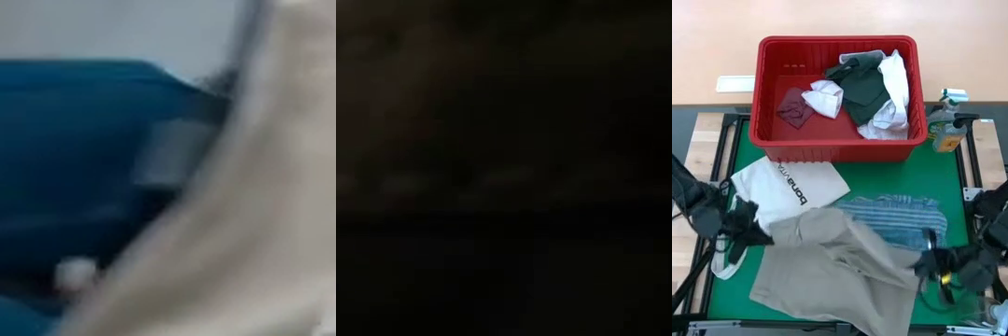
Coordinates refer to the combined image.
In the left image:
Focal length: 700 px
**Question:** Given the spot at pixel <181, 168> and the spot at pixel <31, 235>, return the one closer to the camera. Reply in plain English.
**Answer:** Out of the spot at pixel <181, 168> and the spot at pixel <31, 235>, closest to the camera is the spot at pixel <181, 168>.

**Question:** Need the farther of the spot at pixel <300, 209> and the spot at pixel <74, 25> from the camera. Reply in plain English.
**Answer:** Between the spot at pixel <300, 209> and the spot at pixel <74, 25>, the more distant from the lens is the spot at pixel <74, 25>.

**Question:** Depth reading at the spot at pixel <263, 276> (cm)? Reply in plain English.
**Answer:** The spot at pixel <263, 276> has a depth from the camera of 34.6 cm.

